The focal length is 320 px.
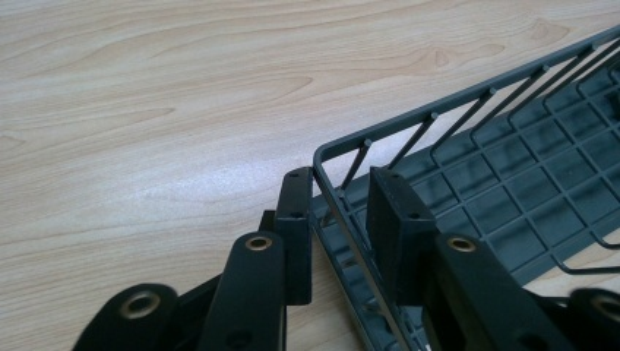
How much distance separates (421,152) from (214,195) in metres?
0.14

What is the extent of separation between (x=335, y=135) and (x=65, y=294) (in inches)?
7.18

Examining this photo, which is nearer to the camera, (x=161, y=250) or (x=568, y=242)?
(x=161, y=250)

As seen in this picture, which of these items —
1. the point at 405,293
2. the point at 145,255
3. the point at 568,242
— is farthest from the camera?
the point at 568,242

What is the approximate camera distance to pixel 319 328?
0.18 metres

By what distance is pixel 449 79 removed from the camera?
0.24 m

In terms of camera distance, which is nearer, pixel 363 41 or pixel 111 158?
pixel 111 158

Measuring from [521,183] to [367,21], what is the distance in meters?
0.17

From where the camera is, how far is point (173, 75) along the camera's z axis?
8.73 inches

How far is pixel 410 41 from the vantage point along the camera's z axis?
0.25 m

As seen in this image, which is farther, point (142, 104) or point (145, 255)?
point (142, 104)

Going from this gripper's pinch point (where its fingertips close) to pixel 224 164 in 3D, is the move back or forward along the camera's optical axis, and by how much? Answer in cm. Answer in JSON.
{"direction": "forward", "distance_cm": 9.1}

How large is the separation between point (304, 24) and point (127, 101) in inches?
5.59

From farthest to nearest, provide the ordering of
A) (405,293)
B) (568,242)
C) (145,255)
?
(568,242)
(145,255)
(405,293)

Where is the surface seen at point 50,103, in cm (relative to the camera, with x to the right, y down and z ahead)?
(-17.0, -4.7, 20.6)

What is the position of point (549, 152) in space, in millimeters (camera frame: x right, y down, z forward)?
(174, -16, 227)

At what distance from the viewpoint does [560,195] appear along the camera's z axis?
0.697ft

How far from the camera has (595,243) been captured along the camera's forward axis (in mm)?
209

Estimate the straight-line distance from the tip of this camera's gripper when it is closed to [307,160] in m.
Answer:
0.10

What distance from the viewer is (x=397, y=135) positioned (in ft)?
0.72

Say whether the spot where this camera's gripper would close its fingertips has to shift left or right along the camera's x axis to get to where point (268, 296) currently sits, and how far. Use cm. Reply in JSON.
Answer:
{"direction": "left", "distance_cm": 1.8}

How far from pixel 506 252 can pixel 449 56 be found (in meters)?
0.15

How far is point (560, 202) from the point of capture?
21.6 centimetres

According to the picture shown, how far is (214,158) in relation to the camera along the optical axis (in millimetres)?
204

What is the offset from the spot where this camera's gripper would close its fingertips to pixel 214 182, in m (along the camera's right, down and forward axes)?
(-0.070, -0.002, 0.086)

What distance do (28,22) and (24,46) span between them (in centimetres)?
2.1

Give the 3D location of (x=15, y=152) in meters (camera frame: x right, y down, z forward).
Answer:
(-0.180, -0.014, 0.193)
